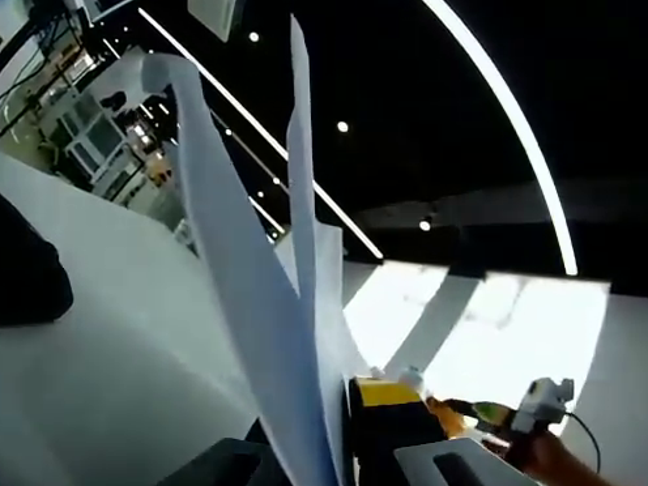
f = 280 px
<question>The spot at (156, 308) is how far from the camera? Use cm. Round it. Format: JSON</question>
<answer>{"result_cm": 24}</answer>
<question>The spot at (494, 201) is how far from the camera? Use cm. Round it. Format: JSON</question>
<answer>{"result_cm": 239}</answer>
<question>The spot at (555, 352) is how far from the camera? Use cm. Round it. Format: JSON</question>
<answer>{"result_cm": 175}</answer>
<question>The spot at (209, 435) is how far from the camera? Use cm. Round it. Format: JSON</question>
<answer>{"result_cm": 12}</answer>
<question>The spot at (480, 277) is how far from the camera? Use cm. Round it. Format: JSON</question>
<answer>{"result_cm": 319}</answer>
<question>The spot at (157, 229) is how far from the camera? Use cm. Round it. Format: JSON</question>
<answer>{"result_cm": 69}</answer>
